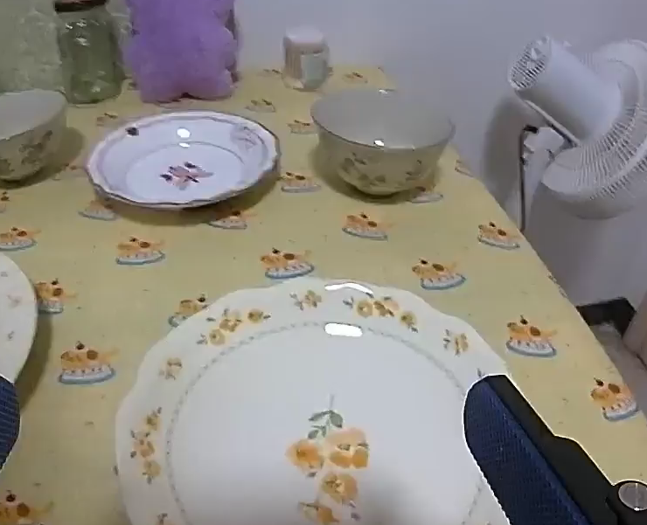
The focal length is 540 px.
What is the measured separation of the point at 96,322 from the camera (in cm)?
34.5

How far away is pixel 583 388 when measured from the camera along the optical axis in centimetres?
32.5

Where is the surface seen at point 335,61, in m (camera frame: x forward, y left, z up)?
(0.763, -0.023, 0.297)

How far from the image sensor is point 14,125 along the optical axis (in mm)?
488

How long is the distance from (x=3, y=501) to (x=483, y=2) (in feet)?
2.81

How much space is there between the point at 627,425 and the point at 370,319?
0.19 m

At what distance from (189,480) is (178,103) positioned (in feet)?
1.64

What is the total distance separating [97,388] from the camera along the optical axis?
30.2 cm

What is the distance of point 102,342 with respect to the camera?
33.0 cm

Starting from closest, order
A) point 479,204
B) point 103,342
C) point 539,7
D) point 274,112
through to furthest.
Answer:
point 103,342 → point 479,204 → point 274,112 → point 539,7

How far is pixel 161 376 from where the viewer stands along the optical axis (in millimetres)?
281

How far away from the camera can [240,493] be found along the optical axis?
25.3 centimetres

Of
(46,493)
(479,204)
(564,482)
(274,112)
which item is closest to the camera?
(564,482)

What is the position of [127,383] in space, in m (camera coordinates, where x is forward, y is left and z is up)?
(0.307, 0.117, -0.076)

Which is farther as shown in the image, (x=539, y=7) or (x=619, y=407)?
(x=539, y=7)

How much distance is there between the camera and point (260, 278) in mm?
393

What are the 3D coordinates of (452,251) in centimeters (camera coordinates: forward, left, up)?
(43.2, -10.6, 0.8)

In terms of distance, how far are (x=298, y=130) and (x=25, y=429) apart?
0.42 metres

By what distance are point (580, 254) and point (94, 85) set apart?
1.09 meters

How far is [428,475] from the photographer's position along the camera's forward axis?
268 mm

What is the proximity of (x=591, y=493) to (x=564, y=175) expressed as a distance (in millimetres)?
755

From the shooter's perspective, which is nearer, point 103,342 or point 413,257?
point 103,342

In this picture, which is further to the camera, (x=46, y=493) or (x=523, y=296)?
(x=523, y=296)
